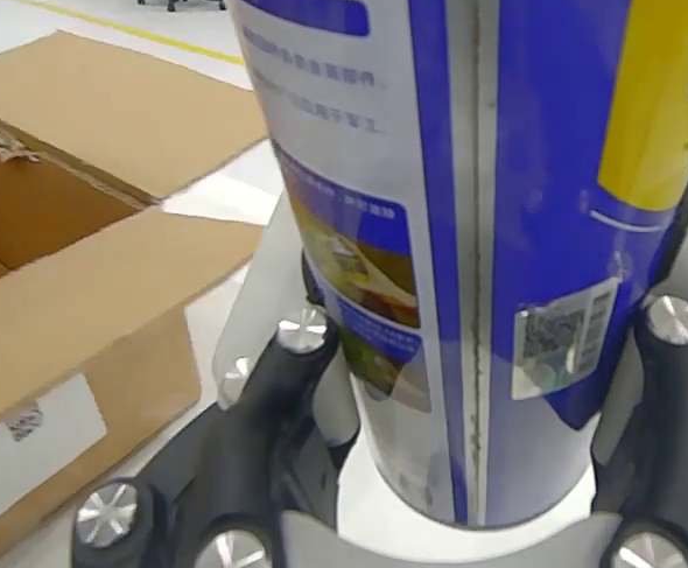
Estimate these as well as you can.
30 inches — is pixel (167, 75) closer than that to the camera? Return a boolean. True
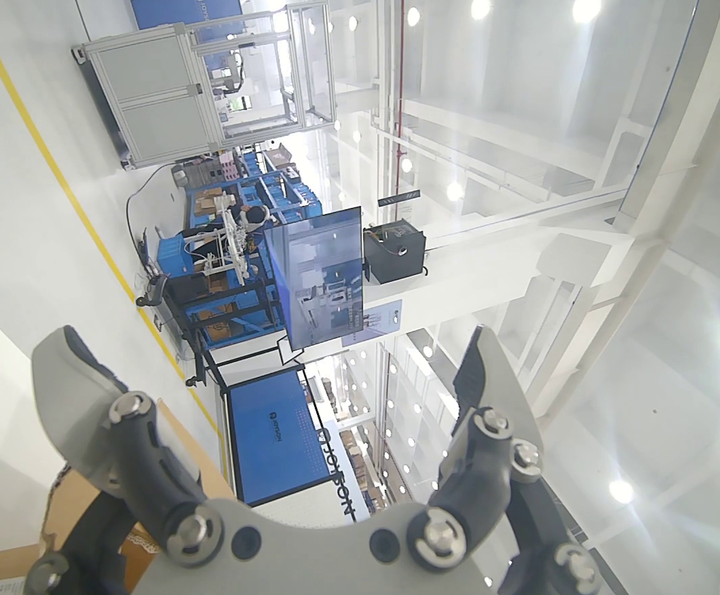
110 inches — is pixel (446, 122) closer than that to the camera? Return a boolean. False
